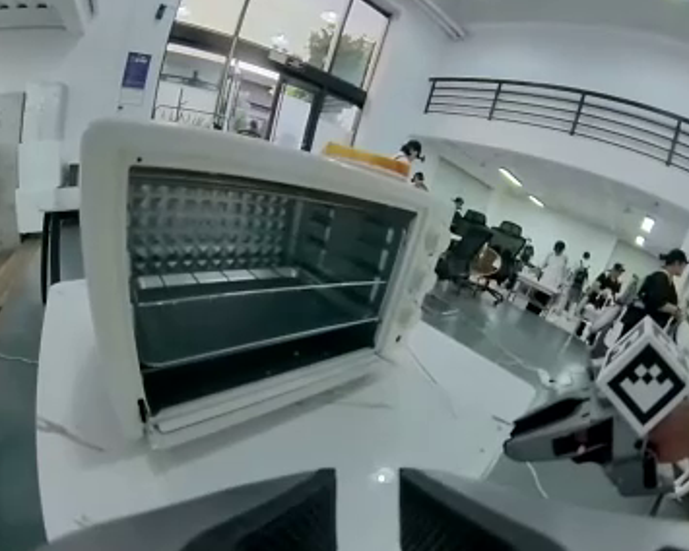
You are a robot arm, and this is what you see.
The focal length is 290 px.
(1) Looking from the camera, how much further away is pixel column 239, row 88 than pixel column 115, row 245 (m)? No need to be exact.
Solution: by 3.8 m
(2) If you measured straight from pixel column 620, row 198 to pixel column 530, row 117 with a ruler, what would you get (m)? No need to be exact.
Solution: Estimated: 1.9 m.
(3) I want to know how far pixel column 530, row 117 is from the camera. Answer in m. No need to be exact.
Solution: 4.0 m.
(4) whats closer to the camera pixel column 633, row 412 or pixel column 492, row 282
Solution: Pixel column 633, row 412 is closer.
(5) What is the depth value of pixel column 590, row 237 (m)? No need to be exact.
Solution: Pixel column 590, row 237 sits about 4.4 m away.
